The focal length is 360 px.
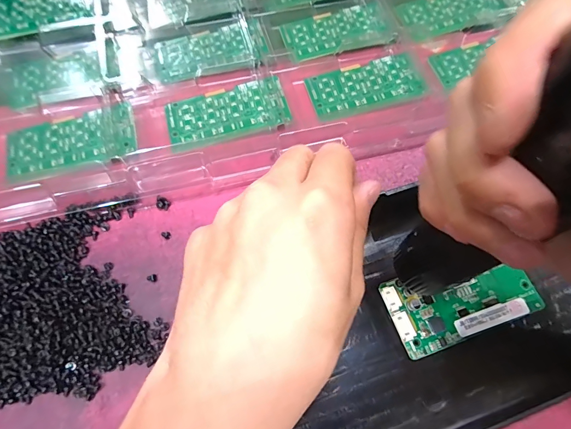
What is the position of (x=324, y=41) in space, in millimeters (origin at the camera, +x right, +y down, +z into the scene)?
(35, -153, 321)

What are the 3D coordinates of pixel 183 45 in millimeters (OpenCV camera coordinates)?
(-89, -148, 315)

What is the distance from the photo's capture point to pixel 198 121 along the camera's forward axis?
0.282 meters

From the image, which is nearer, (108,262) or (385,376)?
(385,376)

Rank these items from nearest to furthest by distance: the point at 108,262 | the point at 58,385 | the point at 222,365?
the point at 222,365 → the point at 58,385 → the point at 108,262

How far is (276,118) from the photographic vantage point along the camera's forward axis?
27.8 cm

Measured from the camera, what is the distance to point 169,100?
0.293 meters

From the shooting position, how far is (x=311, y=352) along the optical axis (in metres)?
0.126

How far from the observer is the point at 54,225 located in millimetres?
241

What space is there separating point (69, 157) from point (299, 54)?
0.204 meters

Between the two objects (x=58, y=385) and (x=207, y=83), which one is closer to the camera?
(x=58, y=385)

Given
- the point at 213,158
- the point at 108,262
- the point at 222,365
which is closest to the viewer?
the point at 222,365

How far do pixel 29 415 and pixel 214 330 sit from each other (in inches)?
6.29

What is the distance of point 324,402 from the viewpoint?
21.1cm

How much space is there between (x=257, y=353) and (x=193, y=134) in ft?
0.657

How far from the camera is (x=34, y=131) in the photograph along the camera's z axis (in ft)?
0.893

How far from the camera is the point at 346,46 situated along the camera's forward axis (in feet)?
1.034

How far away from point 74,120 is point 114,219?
0.089m

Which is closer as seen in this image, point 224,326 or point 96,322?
point 224,326

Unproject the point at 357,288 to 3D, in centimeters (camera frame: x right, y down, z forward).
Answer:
(3.0, 3.0, 14.9)

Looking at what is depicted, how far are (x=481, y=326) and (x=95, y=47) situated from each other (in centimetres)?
35.8

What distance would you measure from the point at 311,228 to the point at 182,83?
0.224 meters

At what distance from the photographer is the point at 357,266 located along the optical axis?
154mm
